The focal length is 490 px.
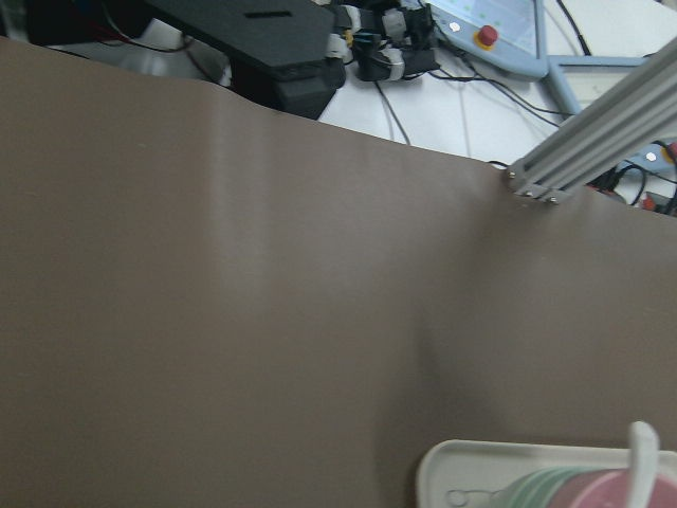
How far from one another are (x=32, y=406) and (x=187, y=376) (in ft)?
0.301

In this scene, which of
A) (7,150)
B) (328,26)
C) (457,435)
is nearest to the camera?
(7,150)

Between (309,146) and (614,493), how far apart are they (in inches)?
13.64

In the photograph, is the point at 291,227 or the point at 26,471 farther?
the point at 291,227

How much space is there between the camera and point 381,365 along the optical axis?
0.394 meters

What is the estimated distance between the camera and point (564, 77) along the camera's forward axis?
79.0cm

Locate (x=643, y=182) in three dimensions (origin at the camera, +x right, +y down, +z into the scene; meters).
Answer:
(0.474, -0.116, 0.764)

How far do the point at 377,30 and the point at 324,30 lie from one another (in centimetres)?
15.9

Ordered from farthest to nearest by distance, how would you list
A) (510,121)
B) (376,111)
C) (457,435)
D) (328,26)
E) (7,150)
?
(510,121) > (376,111) > (328,26) > (457,435) > (7,150)

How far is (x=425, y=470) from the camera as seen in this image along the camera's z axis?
369 mm

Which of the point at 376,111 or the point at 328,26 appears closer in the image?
the point at 328,26

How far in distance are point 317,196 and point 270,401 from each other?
0.178 metres

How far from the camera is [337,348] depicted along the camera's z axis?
0.386 metres

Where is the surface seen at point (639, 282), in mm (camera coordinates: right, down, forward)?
(340, 28, 556)

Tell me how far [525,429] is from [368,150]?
0.287m

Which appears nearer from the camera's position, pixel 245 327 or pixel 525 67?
pixel 245 327

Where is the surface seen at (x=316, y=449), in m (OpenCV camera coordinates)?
(-0.016, 0.137, 0.351)

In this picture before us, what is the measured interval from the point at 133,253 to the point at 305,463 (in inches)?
7.55

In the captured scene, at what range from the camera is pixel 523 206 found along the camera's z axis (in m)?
0.523

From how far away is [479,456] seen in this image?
1.293 ft

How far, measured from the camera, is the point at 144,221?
36.4 centimetres

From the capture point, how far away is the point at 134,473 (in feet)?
0.995

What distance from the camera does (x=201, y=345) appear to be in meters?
0.347
